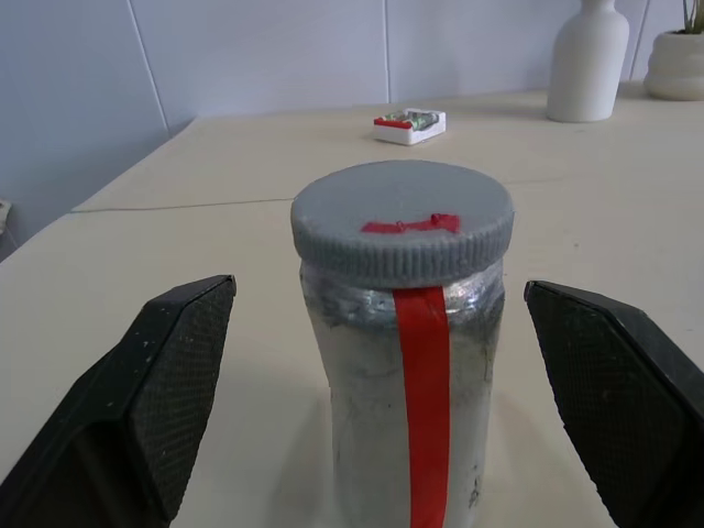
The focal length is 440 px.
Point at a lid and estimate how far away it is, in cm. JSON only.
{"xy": [385, 224], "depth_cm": 7.9}
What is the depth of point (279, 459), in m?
0.148
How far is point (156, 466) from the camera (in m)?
0.062
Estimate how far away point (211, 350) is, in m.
0.084
